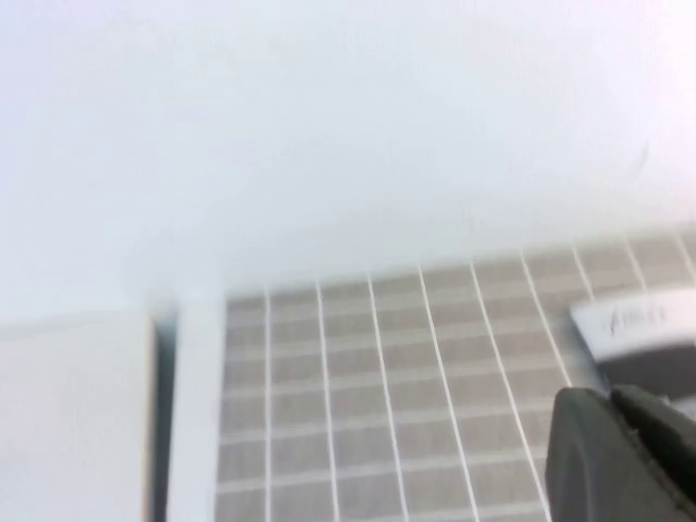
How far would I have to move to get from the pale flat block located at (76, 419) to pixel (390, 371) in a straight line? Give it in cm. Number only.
27.5
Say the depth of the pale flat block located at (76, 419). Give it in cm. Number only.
57.0
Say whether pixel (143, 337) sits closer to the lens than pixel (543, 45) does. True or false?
false
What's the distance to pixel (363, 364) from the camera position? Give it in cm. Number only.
58.8
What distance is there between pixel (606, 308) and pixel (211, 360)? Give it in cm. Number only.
36.1
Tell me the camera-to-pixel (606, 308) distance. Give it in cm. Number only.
59.5
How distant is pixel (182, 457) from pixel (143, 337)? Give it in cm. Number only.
14.3
